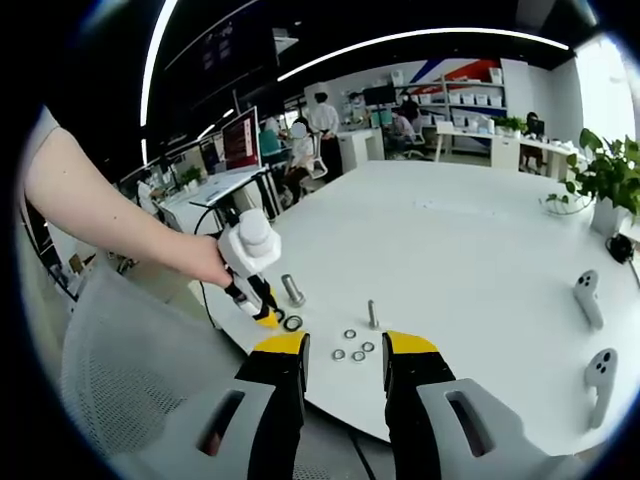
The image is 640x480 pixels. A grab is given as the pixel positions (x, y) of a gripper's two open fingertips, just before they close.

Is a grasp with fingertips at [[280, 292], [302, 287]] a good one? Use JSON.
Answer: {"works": true}

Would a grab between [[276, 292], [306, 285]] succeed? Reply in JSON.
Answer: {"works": true}

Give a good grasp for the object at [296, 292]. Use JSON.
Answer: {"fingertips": [[282, 299], [301, 279]]}

